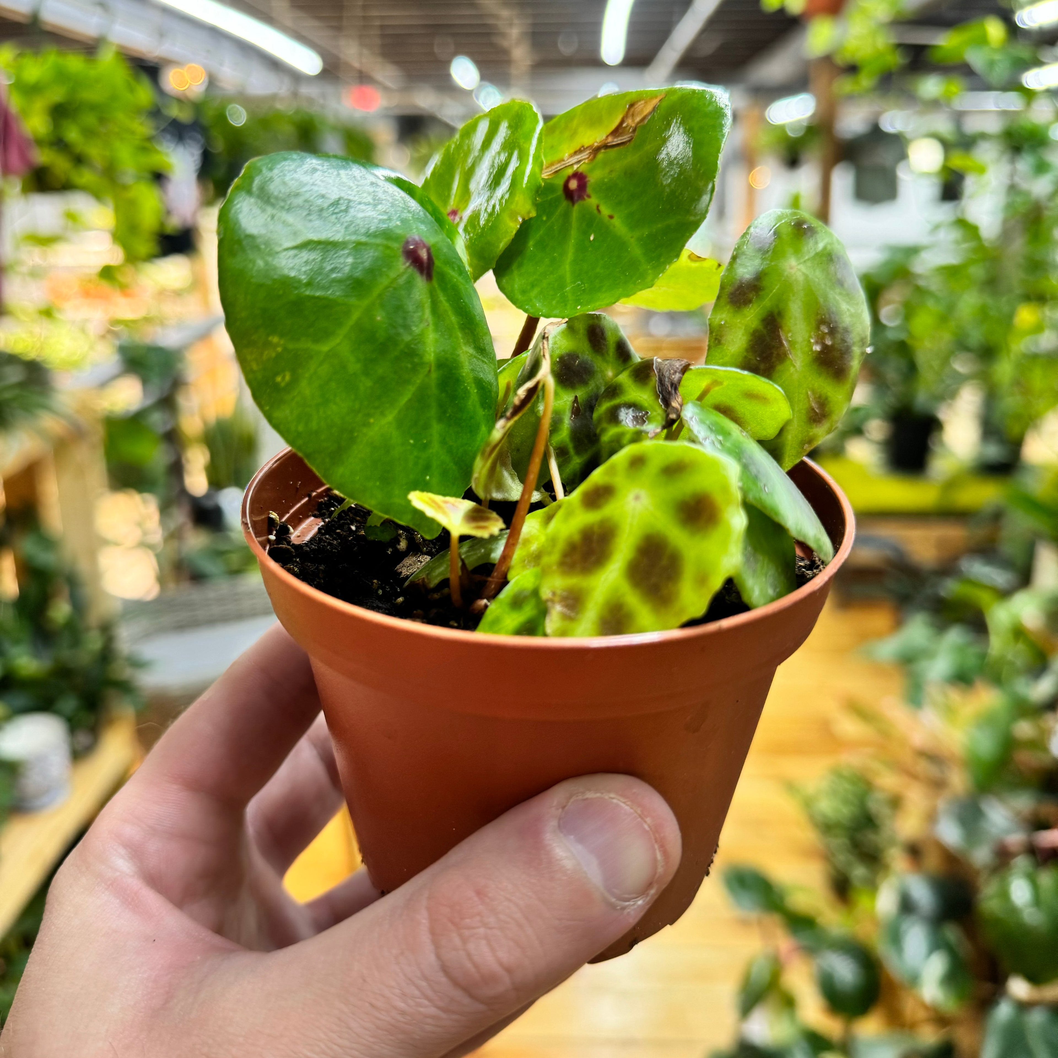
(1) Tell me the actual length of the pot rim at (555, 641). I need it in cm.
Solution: 8.9 cm
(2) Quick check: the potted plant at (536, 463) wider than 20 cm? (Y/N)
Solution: N
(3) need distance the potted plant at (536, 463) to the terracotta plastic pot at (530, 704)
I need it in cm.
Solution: 3.9 cm
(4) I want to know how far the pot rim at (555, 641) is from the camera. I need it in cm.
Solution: 20.4 cm
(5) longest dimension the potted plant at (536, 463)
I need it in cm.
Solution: 14.5 cm
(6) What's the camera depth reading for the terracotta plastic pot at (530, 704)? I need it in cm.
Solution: 21.4 cm
